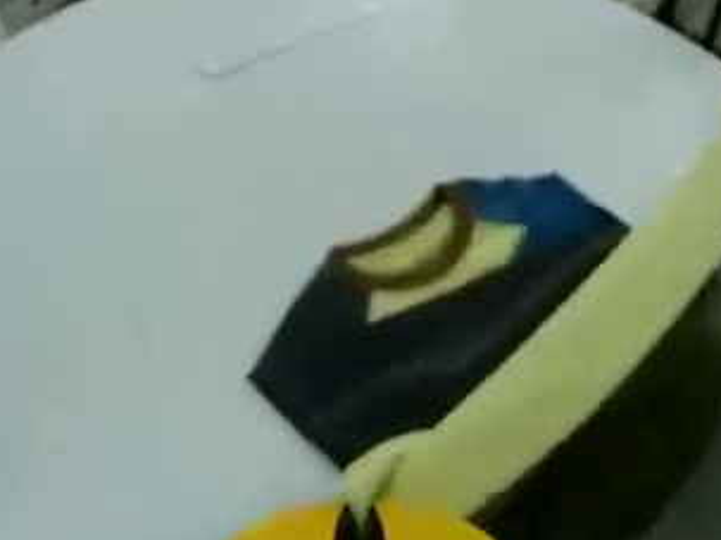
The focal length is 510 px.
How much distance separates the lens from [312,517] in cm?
10.2

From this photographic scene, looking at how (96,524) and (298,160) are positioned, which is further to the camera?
(298,160)

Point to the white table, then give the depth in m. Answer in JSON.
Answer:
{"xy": [51, 255], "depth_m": 0.432}

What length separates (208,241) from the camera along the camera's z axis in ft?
1.423

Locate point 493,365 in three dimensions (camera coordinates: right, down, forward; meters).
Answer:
(0.094, 0.066, 0.344)

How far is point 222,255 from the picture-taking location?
423 mm

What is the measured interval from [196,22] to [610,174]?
2.151ft

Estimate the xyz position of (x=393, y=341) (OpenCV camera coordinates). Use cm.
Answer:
(2.4, 5.2, 36.5)

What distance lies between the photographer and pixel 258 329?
37.8 cm

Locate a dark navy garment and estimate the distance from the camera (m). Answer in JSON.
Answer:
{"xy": [396, 353], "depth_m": 0.358}

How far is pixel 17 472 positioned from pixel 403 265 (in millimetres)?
355

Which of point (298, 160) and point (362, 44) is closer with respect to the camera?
point (298, 160)

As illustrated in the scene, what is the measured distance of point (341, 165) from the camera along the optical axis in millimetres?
487

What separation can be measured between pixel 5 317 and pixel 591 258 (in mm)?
533

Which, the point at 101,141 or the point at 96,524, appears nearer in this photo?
the point at 96,524

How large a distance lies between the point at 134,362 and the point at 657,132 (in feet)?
2.007

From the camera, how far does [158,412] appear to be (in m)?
0.337

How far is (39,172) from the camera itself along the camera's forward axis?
51.4 cm

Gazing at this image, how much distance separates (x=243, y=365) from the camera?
0.360 m
